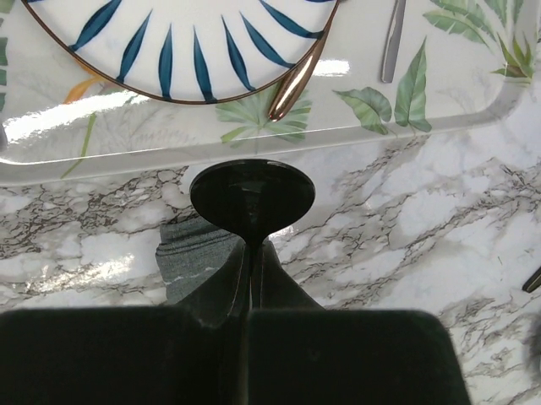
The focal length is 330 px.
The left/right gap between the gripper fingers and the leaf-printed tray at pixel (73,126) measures 124 mm to the left.
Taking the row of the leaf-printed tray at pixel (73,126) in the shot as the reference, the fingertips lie below it.
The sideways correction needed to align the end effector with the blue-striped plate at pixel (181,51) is 52 mm to the left.
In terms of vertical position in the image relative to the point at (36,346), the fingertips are further up.
